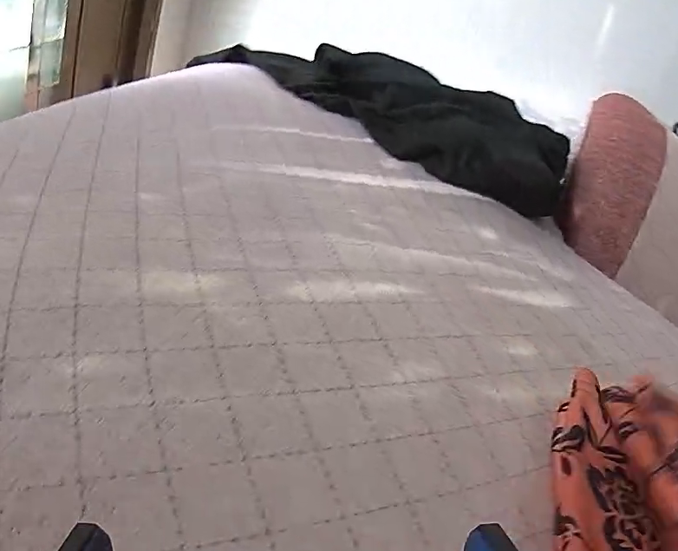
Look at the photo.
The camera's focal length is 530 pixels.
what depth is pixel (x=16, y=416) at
I'd say 18.5 centimeters.
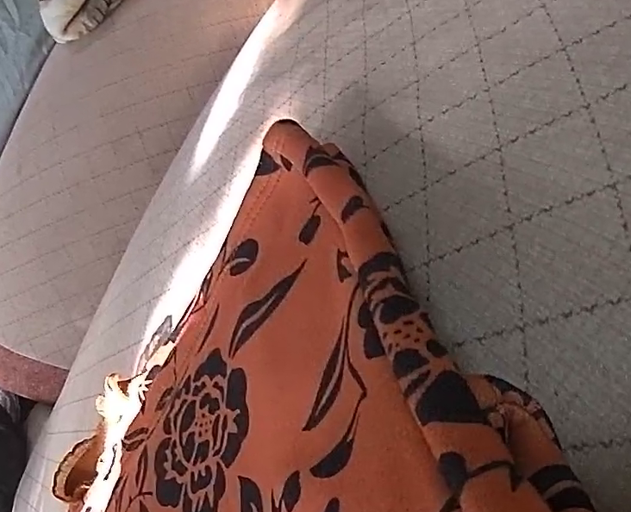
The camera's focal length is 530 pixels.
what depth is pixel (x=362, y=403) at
I'd say 13.0 centimeters.
